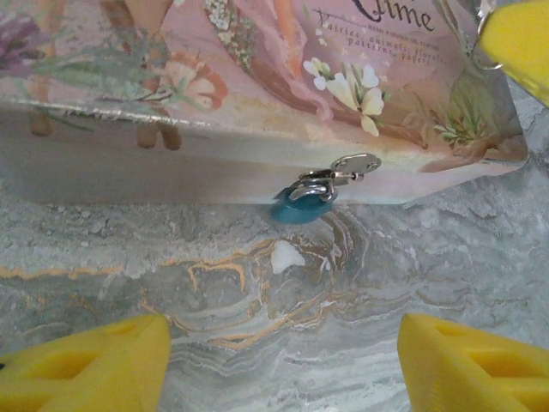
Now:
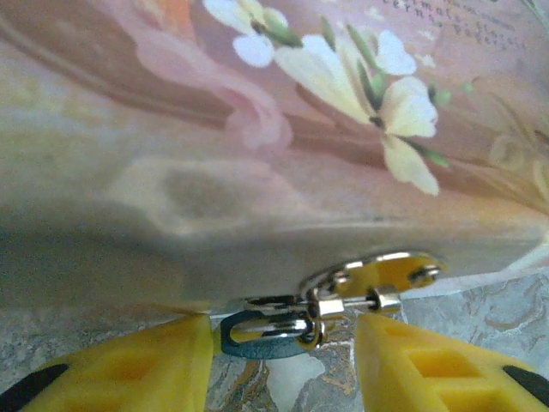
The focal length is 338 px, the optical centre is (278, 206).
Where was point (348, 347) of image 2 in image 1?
[322, 259]
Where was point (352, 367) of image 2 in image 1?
[320, 271]
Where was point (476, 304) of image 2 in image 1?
[414, 278]
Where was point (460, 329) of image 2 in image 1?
[396, 286]
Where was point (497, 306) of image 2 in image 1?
[428, 287]
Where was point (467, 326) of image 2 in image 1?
[402, 287]
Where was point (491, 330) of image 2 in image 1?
[417, 298]
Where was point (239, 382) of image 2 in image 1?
[258, 246]
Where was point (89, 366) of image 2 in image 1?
on the gripper
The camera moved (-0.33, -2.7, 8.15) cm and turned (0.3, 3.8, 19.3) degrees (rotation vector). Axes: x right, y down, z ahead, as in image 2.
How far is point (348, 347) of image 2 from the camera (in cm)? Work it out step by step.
Same point in image 1: (322, 259)
Lens distortion: small
Corrected for the turn = (322, 259) rotated by (-0.3, -3.8, -19.3) degrees = (315, 247)
Parallax in y = 247 − 347 = -100 px
Pixels from centre = 247 − 206 = 41 px
Depth = (focal length × move down − pixels from centre × move ahead) / parallax = (338 × (-2.7) − 41 × 8.15) / (-100) = (-912.6 − 334.15) / (-100) = -1246.75 / (-100) = 12.5 cm
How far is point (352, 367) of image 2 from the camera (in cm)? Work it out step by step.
Same point in image 1: (320, 271)
Lens distortion: small
Corrected for the turn = (320, 271) rotated by (-0.3, -3.8, -19.3) degrees = (317, 259)
Parallax in y = 259 − 367 = -108 px
Pixels from centre = 259 − 206 = 53 px
Depth = (focal length × move down − pixels from centre × move ahead) / parallax = (338 × (-2.7) − 53 × 8.15) / (-108) = (-912.6 − 431.95) / (-108) = -1344.55 / (-108) = 12.4 cm
